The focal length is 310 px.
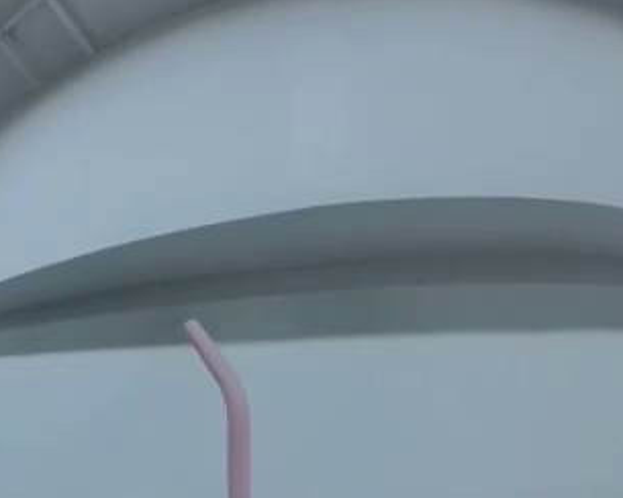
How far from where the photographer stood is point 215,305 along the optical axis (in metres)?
0.596

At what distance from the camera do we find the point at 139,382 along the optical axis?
513mm

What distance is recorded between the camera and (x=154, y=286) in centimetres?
64.5

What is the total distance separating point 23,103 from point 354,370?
6.290 ft

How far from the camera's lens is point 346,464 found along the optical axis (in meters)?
0.397

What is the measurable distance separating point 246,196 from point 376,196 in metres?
0.208

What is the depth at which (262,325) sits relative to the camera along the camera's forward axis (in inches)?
21.95

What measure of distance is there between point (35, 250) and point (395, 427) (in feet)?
2.786

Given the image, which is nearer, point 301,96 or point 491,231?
point 491,231

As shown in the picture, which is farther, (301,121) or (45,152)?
(45,152)

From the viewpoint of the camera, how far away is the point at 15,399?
1.700 ft

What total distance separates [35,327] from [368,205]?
35.18 inches

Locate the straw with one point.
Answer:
[233,425]

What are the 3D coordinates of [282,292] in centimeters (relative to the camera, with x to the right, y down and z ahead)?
(-5.4, 8.2, 59.3)

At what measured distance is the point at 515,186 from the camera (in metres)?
0.479

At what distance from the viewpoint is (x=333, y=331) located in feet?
1.752

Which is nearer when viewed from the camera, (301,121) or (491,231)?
(491,231)

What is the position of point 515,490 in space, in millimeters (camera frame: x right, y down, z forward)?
(337, 332, 345)
